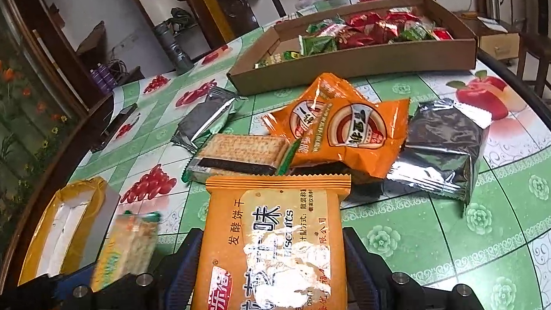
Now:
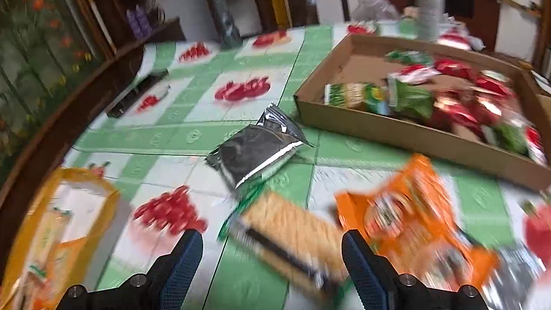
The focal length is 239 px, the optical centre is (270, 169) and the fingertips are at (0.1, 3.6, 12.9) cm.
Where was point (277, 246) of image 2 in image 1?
[222, 160]
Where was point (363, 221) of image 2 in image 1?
[291, 131]
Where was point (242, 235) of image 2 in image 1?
[196, 167]
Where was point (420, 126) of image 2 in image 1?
[321, 54]
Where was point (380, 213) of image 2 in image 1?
[303, 120]
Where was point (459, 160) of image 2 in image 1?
[372, 72]
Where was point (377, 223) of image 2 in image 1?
[302, 128]
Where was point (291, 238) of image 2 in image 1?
[232, 154]
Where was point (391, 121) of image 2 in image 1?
[298, 61]
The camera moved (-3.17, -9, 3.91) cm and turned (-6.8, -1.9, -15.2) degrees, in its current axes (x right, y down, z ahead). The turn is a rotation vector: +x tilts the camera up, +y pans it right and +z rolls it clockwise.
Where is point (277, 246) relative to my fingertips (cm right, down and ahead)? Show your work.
Match in image 1: (222, 160)
Lens distortion: small
Without the rotation = (222, 160) rotated by (6.8, 1.9, 15.2) degrees = (237, 120)
Shift in y = 120 − 246 = -126 px
Pixels from centre = 120 − 169 = -49 px
Depth = (focal length × move down − pixels from centre × move ahead) / shift = (239 × (-9) − (-49) × 3.91) / (-126) = (-2151 − (-191.59)) / (-126) = -1959.41 / (-126) = 15.6 cm
Right of the camera ≈ 0.5 cm
Down from the camera ≈ 5.2 cm
From the fingertips = (right, down, depth) − fingertips = (0.5, 5.2, 15.6) − (0.1, 3.6, 12.9) = (0.4, 1.6, 2.7) cm
Between the fingers? no
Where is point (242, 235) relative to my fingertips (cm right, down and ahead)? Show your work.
Match in image 1: (196, 167)
Lens distortion: small
Without the rotation = (196, 167) rotated by (6.8, 1.9, 15.2) degrees = (210, 121)
Shift in y = 121 − 235 = -114 px
Pixels from centre = 121 − 169 = -48 px
Depth = (focal length × move down − pixels from centre × move ahead) / shift = (239 × (-9) − (-48) × 3.91) / (-114) = (-2151 − (-187.68)) / (-114) = -1963.32 / (-114) = 17.2 cm
Right of the camera = (x − centre x) × depth / focal length = (242 − 270) × 17.2 / 239 = -2.0 cm
Down from the camera = (y − centre y) × depth / focal length = (235 − 169) × 17.2 / 239 = 4.7 cm
From the fingertips = (right, down, depth) − fingertips = (-2.0, 4.7, 17.2) − (0.1, 3.6, 12.9) = (-2.1, 1.1, 4.3) cm
Between the fingers? no
